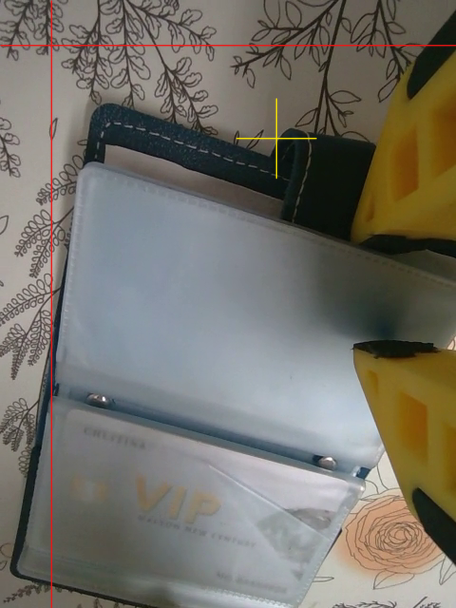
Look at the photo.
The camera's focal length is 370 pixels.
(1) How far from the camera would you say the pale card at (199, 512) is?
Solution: ~112 millimeters.
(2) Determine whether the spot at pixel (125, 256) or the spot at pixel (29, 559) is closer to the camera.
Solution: The spot at pixel (125, 256).
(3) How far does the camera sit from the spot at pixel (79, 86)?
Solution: ~86 millimeters.
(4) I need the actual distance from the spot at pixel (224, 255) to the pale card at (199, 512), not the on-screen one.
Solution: ~81 millimeters.
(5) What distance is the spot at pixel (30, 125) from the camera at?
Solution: ~89 millimeters.
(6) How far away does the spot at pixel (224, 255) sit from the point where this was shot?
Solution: ~84 millimeters.
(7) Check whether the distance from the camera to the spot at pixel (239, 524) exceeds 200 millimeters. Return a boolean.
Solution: False
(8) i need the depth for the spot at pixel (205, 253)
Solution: ~84 millimeters.
